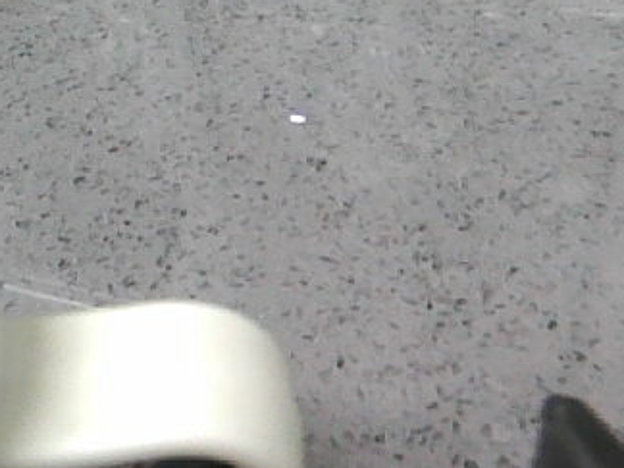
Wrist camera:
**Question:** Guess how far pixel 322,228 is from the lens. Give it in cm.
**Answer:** roughly 23.4 centimetres

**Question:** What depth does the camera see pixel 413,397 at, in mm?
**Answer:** roughly 192 millimetres

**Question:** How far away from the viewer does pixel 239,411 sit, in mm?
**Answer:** roughly 85 millimetres

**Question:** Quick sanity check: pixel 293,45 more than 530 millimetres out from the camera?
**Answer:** no

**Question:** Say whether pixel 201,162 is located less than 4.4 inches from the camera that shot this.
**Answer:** no

